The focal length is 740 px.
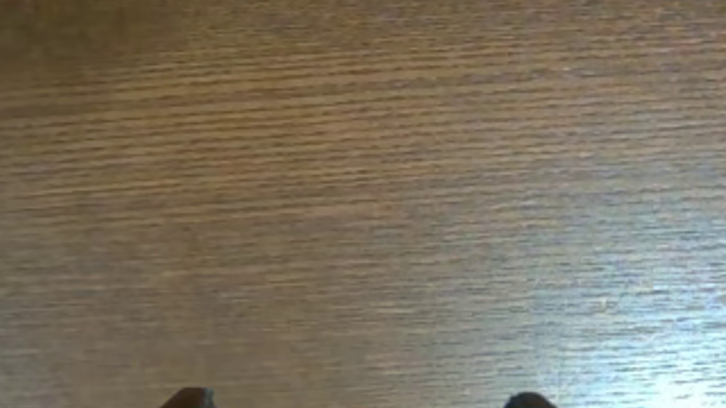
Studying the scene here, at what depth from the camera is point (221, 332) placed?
0.203 m

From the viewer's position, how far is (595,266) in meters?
0.204

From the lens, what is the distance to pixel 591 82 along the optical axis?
0.195 meters

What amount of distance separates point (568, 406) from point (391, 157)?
87mm

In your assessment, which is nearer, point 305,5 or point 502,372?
point 305,5

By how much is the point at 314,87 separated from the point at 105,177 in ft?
0.197

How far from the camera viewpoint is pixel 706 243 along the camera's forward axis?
8.06 inches

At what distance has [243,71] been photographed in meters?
0.190

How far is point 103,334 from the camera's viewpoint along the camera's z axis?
0.661 feet

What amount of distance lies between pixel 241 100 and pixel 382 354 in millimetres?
79

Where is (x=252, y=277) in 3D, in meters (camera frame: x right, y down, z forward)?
(-0.030, 0.020, 0.201)

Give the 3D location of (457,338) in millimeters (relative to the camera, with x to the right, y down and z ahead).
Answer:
(26, 37, 207)

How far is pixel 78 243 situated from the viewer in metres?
0.197

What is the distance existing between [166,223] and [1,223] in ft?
0.144

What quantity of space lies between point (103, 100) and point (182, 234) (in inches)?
1.60

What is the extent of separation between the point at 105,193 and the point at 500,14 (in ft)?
0.374

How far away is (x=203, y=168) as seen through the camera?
194 millimetres

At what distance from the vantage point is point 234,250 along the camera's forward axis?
0.652 ft

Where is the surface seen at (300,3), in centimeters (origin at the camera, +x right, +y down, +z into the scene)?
(-1.6, -5.2, 18.7)
